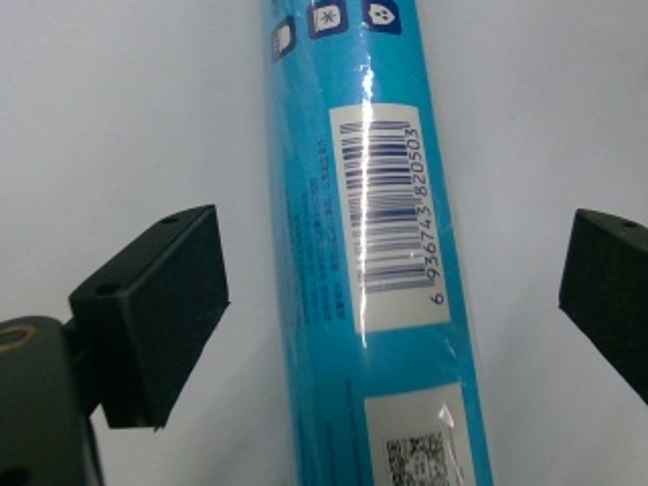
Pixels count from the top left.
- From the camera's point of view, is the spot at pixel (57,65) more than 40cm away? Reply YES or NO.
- NO
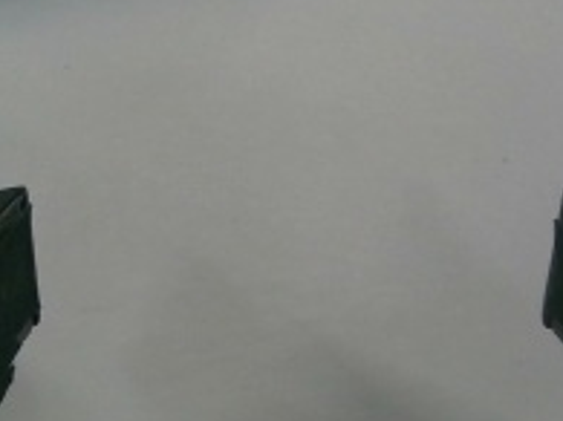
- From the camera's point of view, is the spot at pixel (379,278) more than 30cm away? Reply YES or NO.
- NO
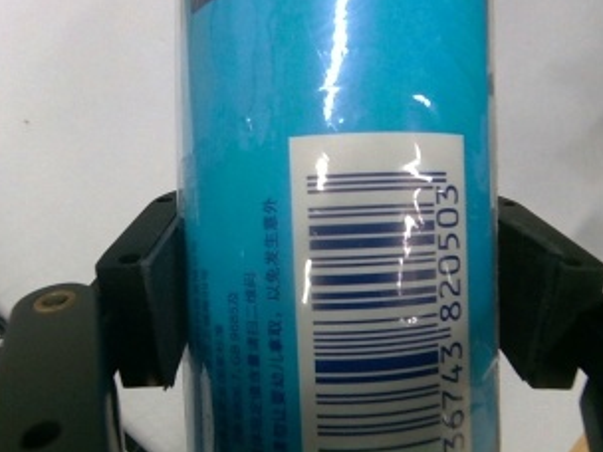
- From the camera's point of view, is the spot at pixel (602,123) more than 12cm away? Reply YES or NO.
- YES
